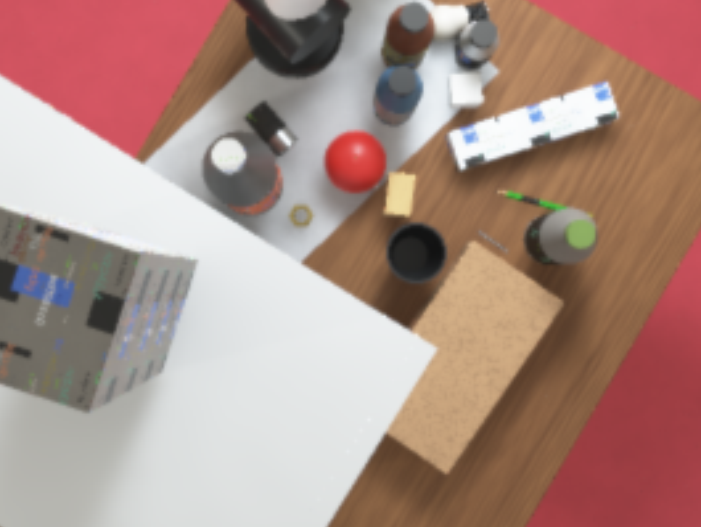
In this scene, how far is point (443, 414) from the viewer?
1.201 meters

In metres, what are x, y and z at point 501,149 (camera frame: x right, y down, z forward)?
(0.175, -0.132, 1.232)

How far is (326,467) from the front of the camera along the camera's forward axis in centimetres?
62.4

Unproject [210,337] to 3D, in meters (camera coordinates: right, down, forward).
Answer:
(-0.084, 0.044, 0.623)

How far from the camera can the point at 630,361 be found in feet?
6.166

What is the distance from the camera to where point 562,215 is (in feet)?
3.752

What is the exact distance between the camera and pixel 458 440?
1.201m

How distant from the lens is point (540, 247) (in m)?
1.175

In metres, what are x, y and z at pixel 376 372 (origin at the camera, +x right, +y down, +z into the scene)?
(0.015, 0.064, 0.625)

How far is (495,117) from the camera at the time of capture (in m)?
1.233

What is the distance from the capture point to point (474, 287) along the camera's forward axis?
1204 millimetres

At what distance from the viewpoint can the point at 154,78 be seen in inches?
73.56
